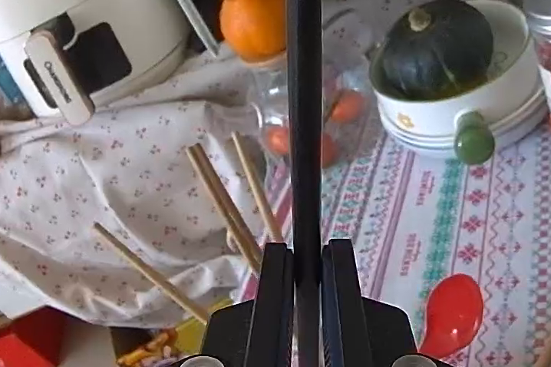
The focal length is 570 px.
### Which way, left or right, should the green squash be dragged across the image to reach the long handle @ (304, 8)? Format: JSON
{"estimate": "left"}

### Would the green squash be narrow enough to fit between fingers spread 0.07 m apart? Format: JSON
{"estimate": false}

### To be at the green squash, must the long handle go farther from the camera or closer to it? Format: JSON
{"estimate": "farther"}

